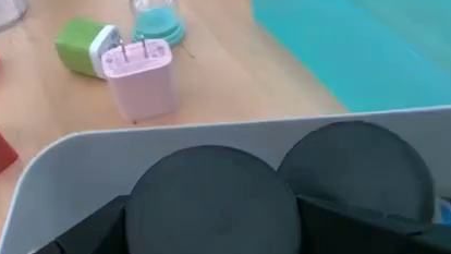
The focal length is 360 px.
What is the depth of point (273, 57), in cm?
27.0
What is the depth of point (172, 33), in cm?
28.0
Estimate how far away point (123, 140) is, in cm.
13.9
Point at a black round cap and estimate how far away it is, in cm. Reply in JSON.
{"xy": [211, 228], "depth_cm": 8.5}
